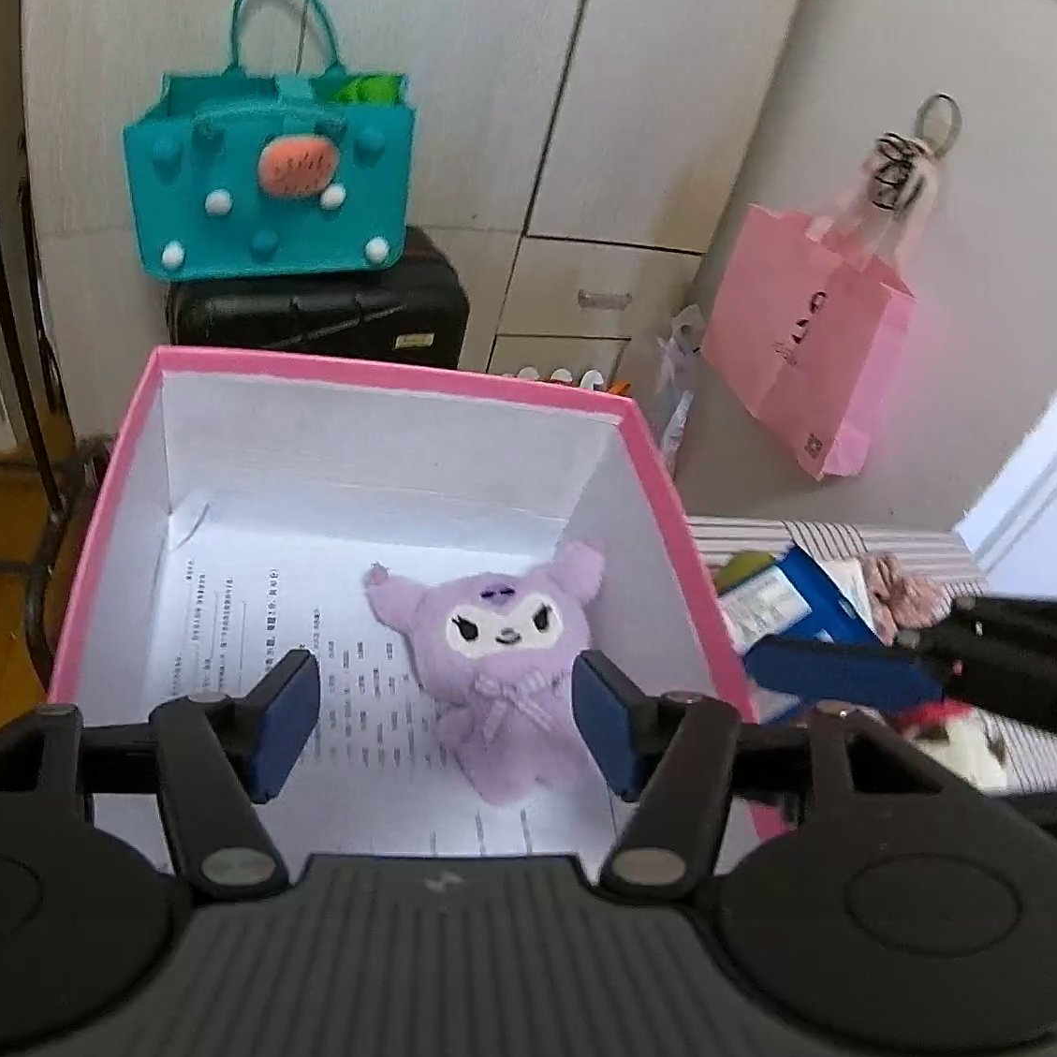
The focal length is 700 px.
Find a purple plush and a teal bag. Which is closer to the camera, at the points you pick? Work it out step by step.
Purple plush: pixel (494, 643), depth: about 28.8 cm
Teal bag: pixel (250, 174), depth: about 65.0 cm
Depths: 28.8 < 65.0
Answer: purple plush
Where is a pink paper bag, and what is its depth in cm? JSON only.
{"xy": [812, 314], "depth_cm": 78.6}
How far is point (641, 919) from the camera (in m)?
0.05
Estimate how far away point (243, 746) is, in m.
0.10
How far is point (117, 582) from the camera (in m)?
0.22
